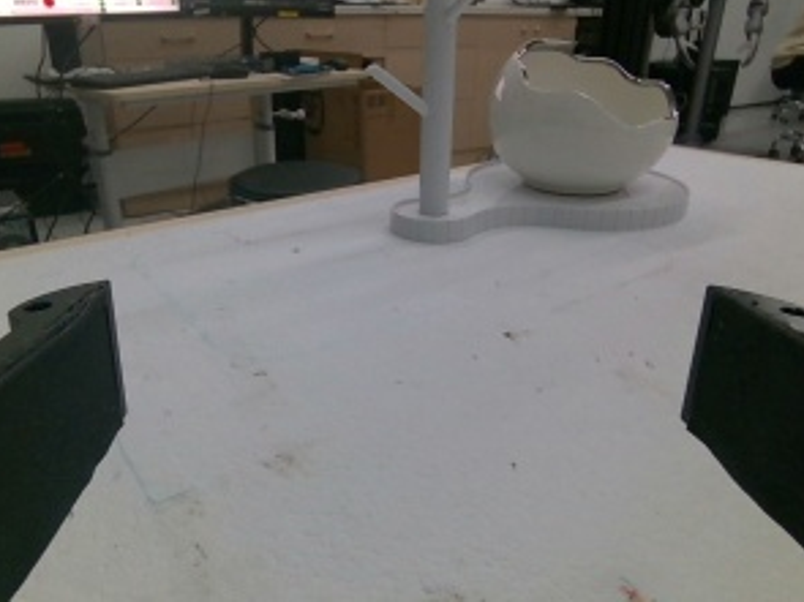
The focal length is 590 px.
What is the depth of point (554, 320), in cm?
28.9
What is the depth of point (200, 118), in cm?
195.9
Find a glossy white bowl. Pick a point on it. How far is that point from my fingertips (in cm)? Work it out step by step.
Where the fingertips would meet: pixel (394, 314), depth ~ 11.4 cm
Glossy white bowl: pixel (581, 118), depth ~ 39.7 cm
Forward = object depth - fingertip depth = 39.7 - 11.4 = 28.3 cm
Right of the fingertips ~ 15.1 cm
Down from the fingertips ~ -11.3 cm
Total distance = sqrt(forward**2 + right**2 + down**2) = sqrt(28.3**2 + 15.1**2 + (-11.3)**2) = 34.0 cm
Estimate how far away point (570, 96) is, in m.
0.395
